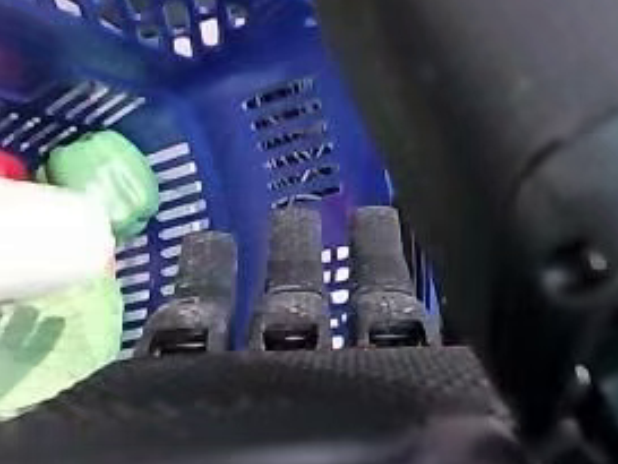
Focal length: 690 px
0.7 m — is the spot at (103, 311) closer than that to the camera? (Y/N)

Y

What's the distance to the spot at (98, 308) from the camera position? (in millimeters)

476 mm

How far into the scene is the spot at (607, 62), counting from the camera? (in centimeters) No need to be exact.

5 cm

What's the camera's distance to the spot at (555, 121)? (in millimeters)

54 mm

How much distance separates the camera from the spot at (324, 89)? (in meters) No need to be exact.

0.44 m

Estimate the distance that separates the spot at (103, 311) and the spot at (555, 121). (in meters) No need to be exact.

0.46 m

